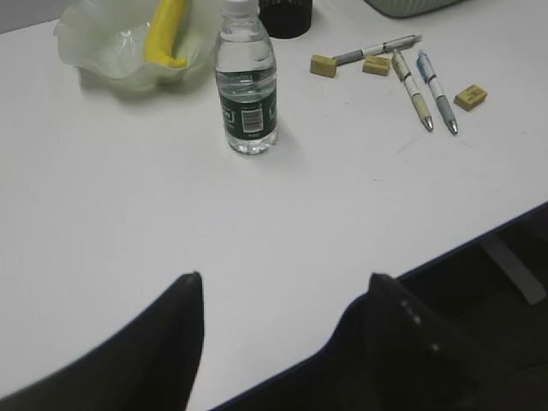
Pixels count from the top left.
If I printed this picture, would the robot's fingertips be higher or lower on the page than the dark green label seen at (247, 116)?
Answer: lower
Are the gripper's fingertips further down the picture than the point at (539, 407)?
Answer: no
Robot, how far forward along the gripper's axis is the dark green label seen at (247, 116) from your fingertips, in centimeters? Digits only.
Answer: 30.8
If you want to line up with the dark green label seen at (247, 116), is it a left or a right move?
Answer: left
